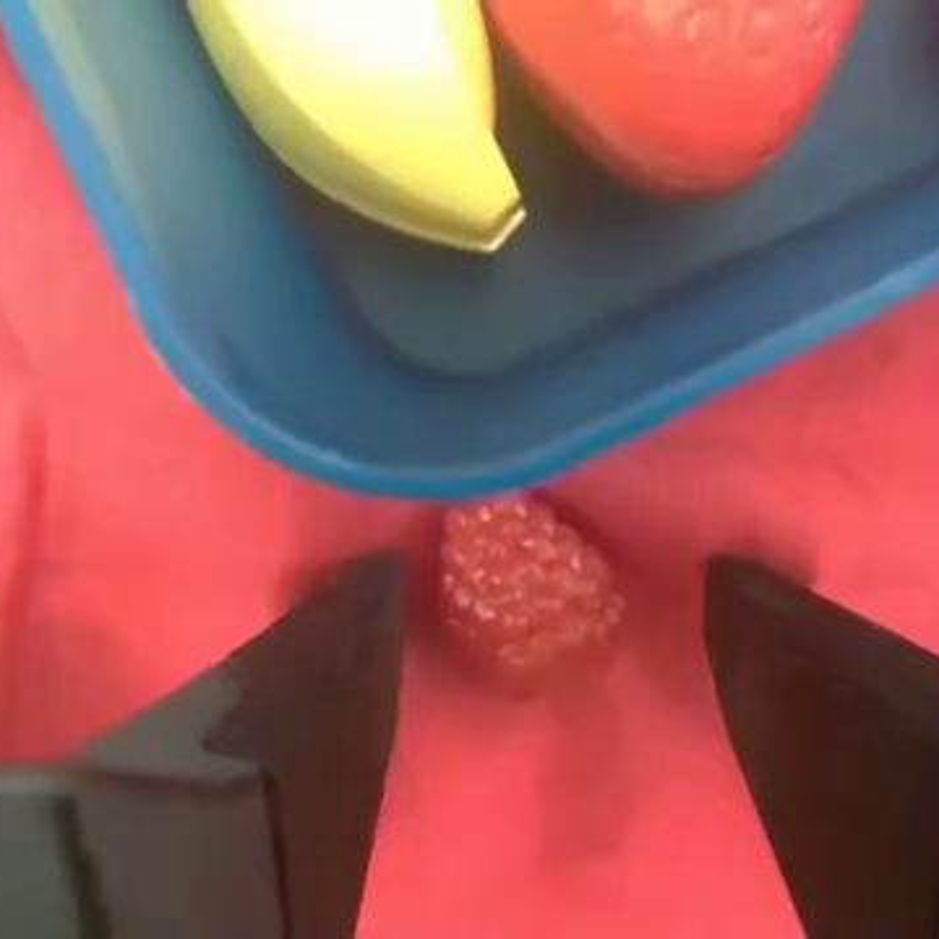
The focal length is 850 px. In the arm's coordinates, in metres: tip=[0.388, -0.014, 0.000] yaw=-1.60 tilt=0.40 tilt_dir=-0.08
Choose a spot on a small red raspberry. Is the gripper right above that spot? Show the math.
Small red raspberry: at (528, 588)
Going straight down, the gripper lands at: (537, 606)
Error right in the image ~ -0.001 m
Error up in the image ~ 0.003 m
Image right, in the arm's axes = (cos(yaw), sin(yaw)) = (cos(-1.60), sin(-1.60)) = (-0.029, -1.000)
Image up, in the arm's axes = (-sin(yaw), cos(yaw)) = (1.000, -0.029)
Move = error right * image right + error up * image up = -0.001 * (-0.029, -1.000) + 0.003 * (1.000, -0.029) = (0.003, 0.001) m
Goal = tip + move = (0.388, -0.014) + (0.003, 0.001) = (0.391, -0.013) m
Length of the move = sqrt(0.003**2 + 0.001**2) = 0.003 m
Lined up (within 0.02 m)? 0.003 < 0.02, so yes
